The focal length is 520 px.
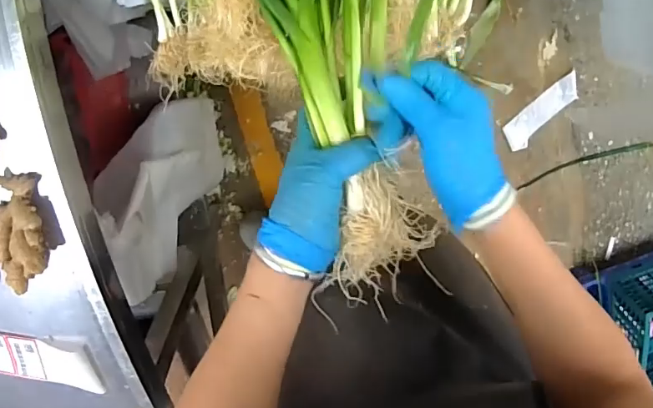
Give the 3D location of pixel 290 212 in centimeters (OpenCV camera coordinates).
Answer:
(-2.8, 0.6, 39.6)

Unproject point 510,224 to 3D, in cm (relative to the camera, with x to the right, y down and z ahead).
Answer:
(14.2, 1.7, 38.1)

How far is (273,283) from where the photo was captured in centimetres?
39.6

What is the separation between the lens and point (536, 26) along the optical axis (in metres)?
1.232

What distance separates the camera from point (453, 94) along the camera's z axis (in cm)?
36.7

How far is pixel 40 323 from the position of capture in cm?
56.8

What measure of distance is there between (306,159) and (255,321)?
0.435 feet

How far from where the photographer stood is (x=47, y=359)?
579 mm

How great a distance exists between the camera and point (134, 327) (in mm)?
593

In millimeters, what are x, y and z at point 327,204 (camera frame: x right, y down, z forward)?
(1, 0, 395)

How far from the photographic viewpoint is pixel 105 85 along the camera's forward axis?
102.4cm

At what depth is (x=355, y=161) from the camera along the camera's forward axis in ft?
1.309

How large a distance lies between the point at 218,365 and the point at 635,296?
4.162 feet

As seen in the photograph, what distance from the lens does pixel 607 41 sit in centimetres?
62.9
